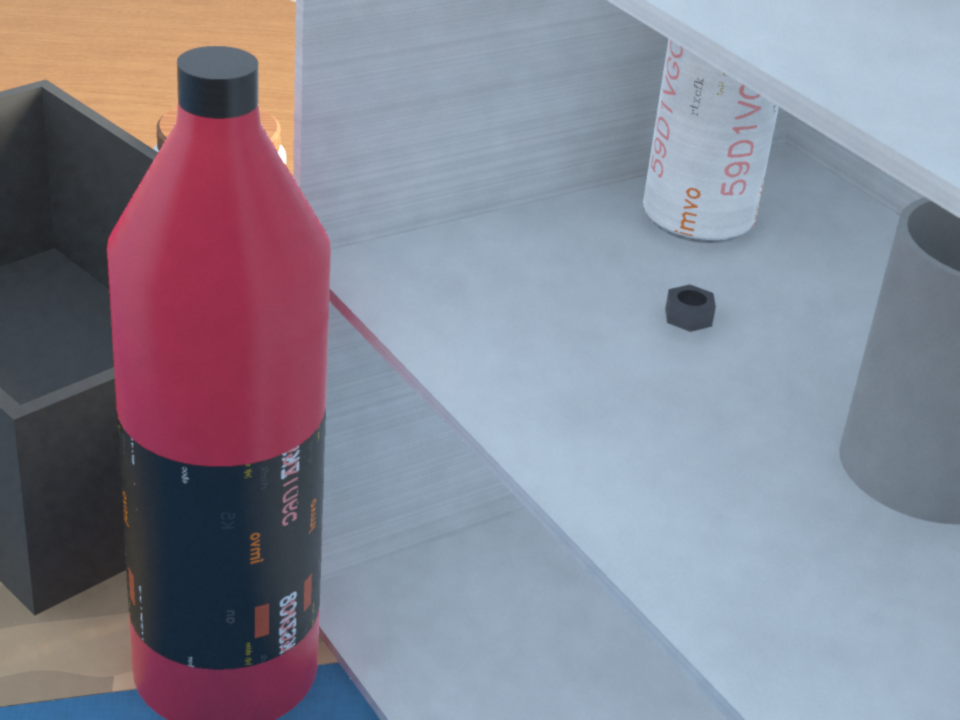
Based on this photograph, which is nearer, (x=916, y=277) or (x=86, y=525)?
(x=916, y=277)

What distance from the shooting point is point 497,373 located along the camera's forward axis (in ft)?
2.067

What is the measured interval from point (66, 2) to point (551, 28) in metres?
3.099

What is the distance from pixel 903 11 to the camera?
1.481 feet

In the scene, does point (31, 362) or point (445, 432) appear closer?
point (445, 432)

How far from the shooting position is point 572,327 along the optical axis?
662 mm

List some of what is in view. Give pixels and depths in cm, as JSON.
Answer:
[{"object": "bottle", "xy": [221, 407], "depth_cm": 62.6}]

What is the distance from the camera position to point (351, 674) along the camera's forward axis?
2.496ft

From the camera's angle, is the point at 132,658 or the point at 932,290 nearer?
the point at 932,290

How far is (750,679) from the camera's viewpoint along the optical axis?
0.501 metres

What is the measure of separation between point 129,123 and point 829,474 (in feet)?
8.826

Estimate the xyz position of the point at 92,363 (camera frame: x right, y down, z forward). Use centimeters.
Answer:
(-23.3, 0.2, 95.5)

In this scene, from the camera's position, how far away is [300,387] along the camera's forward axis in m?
0.642

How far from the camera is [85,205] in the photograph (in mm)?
1007

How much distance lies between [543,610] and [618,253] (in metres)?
0.197

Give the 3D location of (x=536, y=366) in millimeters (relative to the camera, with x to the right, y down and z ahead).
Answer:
(23, 3, 636)

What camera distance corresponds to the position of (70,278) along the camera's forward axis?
3.382 feet

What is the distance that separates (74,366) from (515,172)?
0.350 meters
